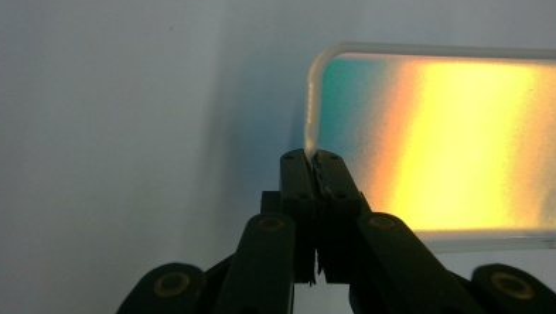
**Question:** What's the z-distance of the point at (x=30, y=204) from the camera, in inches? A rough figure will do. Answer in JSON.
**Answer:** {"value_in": 5}

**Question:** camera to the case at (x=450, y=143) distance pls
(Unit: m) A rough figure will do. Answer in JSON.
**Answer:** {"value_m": 0.09}

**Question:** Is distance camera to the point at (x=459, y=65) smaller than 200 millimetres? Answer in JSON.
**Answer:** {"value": true}

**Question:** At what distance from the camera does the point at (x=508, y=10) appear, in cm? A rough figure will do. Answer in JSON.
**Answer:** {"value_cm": 19}

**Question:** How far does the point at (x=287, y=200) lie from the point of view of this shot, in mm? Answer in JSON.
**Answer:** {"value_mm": 74}

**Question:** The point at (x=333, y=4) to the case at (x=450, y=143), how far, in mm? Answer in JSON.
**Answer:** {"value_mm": 96}

